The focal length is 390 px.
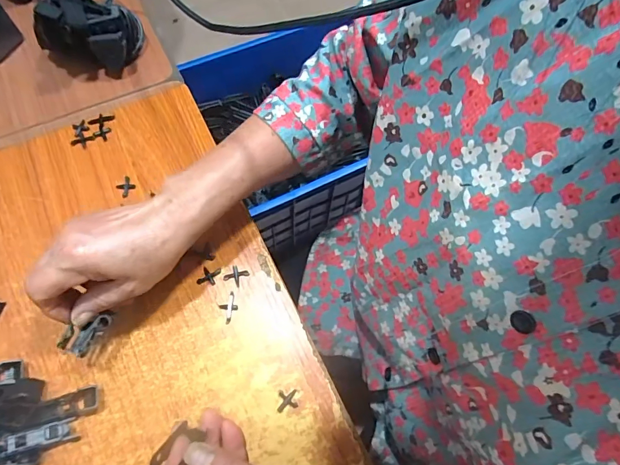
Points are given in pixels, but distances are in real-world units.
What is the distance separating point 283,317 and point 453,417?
0.163 metres

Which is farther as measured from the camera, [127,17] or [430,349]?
[127,17]

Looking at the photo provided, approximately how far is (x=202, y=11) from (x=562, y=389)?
162.3 cm

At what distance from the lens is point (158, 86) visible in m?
0.475

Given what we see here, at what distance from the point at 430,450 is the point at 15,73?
0.616 metres

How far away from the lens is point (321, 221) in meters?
0.973

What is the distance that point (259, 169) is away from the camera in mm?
341

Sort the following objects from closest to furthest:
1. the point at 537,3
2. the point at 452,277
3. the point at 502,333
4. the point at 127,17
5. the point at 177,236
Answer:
the point at 537,3 → the point at 502,333 → the point at 452,277 → the point at 177,236 → the point at 127,17

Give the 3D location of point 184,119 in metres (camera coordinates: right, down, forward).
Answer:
(-0.145, -0.131, 0.458)

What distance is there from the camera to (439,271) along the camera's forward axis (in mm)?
256

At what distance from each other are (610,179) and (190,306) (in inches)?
12.90

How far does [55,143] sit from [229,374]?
1.053 feet

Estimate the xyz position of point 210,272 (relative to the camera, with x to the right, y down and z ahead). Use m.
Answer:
(-0.097, 0.039, 0.384)

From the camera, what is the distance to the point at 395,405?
0.357 m

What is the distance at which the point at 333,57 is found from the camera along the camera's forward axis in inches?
13.83

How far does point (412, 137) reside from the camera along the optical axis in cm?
26.3

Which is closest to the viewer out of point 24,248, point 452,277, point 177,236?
point 452,277

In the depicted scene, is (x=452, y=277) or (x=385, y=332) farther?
(x=385, y=332)

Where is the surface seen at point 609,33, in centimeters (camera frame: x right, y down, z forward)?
(12.8, -8.5, 16.8)

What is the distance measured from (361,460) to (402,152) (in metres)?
0.248

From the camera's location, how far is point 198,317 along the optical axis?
368mm

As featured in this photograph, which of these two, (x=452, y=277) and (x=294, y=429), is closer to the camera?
(x=452, y=277)

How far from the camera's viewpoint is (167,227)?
1.009 feet
